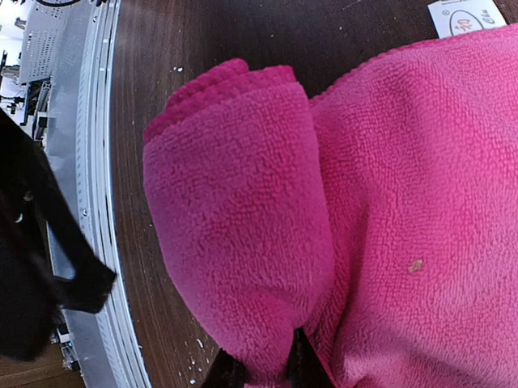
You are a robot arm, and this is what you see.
Question: To blur out the small white label at (456, 16) for privacy, which half of the image can stay sharp, left or right?
Answer: Left

Question: If the robot turns its camera a little to the right, does the pink towel at (348, 214) move toward the middle of the view?
Answer: Yes

